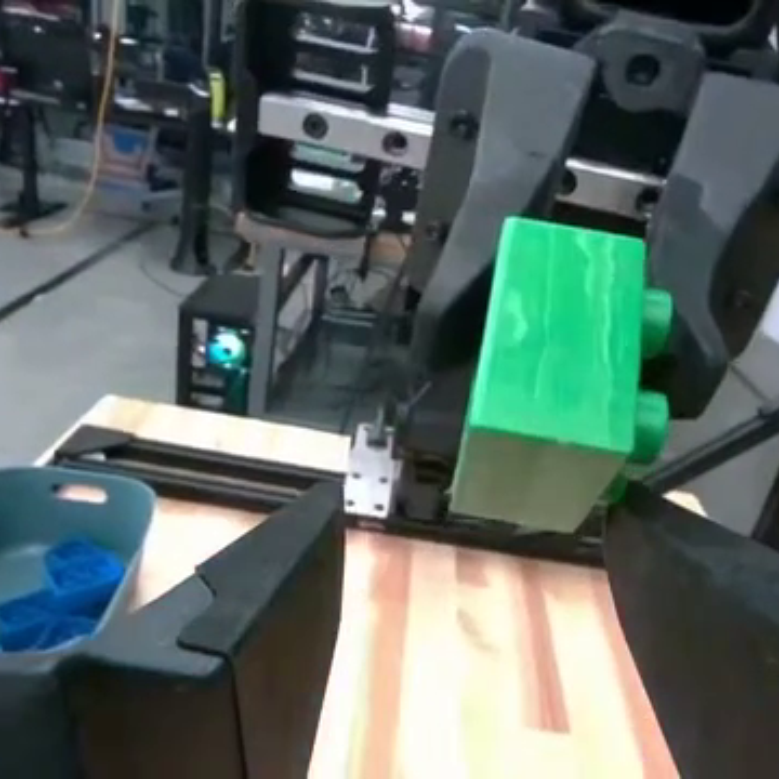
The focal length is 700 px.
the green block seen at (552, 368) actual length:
4 cm.
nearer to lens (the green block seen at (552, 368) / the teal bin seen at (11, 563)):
The green block.
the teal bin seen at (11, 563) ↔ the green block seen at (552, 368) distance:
63 cm.
